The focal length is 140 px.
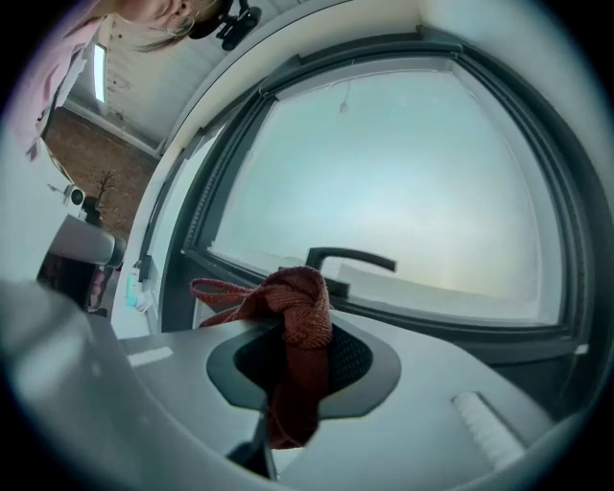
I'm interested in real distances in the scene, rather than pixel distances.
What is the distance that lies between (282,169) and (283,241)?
0.681ft

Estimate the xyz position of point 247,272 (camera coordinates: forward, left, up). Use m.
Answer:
(0.238, 0.099, -0.056)

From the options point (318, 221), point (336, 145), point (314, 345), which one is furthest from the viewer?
point (336, 145)

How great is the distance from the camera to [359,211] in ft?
0.778

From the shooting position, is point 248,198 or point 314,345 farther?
point 248,198

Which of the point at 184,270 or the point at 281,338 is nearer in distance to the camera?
the point at 281,338

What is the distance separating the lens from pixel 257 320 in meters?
0.079

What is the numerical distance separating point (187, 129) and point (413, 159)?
288.5cm

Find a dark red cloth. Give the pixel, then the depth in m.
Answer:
(295, 326), 0.075 m

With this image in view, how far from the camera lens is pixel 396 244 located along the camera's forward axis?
0.196 meters

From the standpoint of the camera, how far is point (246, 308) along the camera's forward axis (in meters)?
0.085

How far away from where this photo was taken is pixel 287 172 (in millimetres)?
355

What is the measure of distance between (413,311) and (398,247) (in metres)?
0.091

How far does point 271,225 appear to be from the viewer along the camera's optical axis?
32.8cm

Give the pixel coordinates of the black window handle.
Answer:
(349, 253)

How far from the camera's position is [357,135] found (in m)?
0.281

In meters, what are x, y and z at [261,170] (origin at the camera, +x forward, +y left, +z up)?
(0.419, 0.138, 0.220)

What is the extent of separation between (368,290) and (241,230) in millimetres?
343

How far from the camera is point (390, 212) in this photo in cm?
21.1
